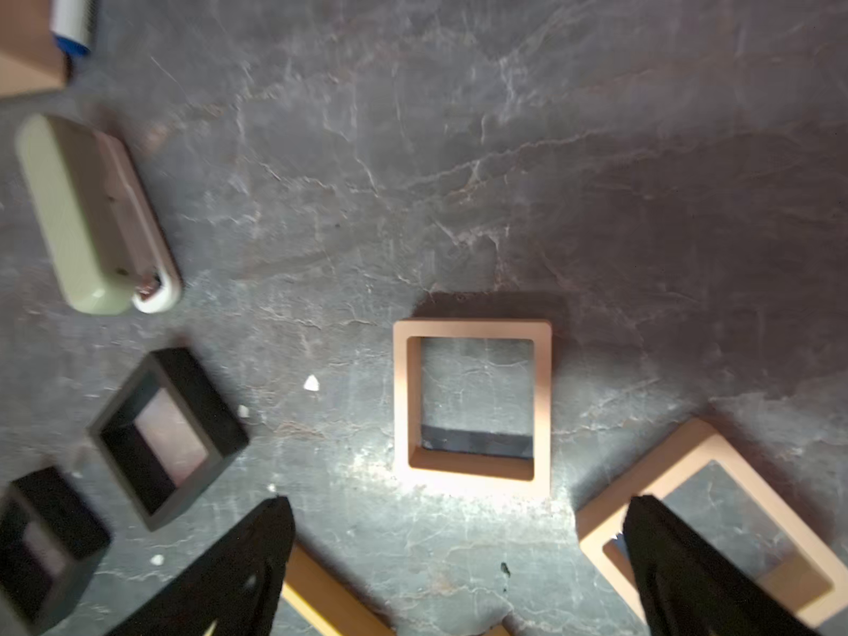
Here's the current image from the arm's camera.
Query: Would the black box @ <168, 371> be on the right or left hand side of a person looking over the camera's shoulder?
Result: left
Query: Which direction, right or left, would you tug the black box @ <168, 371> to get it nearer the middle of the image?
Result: right
